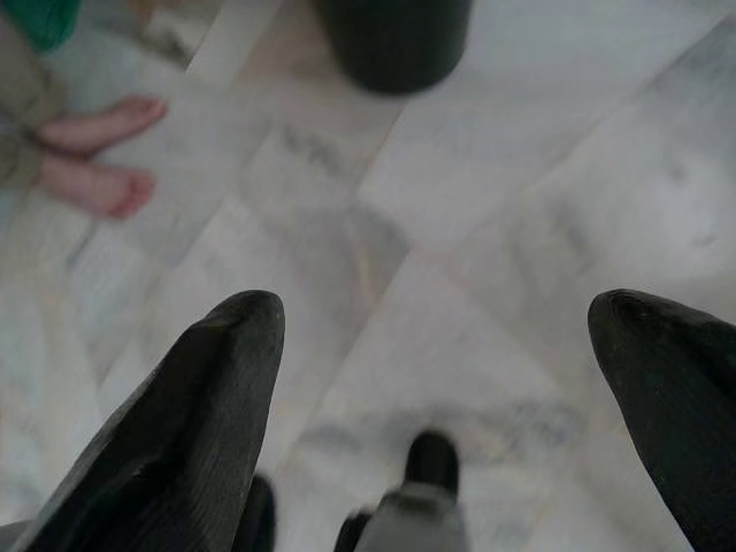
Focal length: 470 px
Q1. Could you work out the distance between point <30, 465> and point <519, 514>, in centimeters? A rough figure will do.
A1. ~75 centimeters

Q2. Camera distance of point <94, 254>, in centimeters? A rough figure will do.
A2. ~83 centimeters

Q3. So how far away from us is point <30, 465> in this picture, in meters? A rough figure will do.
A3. ~0.75 meters

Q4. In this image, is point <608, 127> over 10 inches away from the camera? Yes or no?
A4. yes

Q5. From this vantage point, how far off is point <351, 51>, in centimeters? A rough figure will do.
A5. ~71 centimeters

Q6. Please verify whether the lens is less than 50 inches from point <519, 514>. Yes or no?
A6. yes

